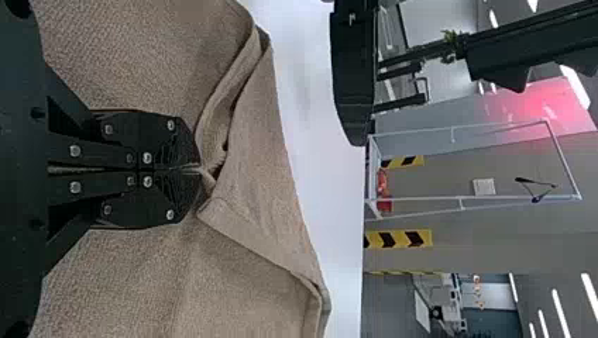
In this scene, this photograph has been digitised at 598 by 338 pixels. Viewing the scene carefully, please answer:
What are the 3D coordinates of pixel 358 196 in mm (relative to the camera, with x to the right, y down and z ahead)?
(112, 58, 618)

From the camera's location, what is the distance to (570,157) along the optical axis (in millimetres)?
1920

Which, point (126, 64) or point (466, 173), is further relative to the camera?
point (466, 173)

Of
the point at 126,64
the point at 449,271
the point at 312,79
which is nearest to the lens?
the point at 126,64

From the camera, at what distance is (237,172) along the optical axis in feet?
0.819

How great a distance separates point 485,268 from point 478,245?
51.4 cm

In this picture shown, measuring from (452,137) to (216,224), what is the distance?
2.446 metres

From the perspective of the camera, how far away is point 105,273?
0.162 m

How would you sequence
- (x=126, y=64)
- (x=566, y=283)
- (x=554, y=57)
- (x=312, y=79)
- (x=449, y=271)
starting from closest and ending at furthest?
(x=126, y=64), (x=312, y=79), (x=554, y=57), (x=449, y=271), (x=566, y=283)

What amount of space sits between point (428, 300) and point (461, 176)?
6271mm

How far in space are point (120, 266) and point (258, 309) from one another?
0.135 metres

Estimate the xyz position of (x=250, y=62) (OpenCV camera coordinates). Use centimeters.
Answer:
(-4.9, -9.7, 28.0)

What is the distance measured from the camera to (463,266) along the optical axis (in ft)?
7.816

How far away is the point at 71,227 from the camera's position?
0.124 m

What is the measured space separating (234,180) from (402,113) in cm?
270.6

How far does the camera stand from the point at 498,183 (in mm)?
2037

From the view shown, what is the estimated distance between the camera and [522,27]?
5.636ft

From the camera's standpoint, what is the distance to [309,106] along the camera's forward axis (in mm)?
466

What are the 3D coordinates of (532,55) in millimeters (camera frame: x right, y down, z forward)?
(1294, -635, 1715)

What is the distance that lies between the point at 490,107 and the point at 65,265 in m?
2.766

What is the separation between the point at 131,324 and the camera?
17.0 cm

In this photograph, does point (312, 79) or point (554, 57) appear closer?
point (312, 79)
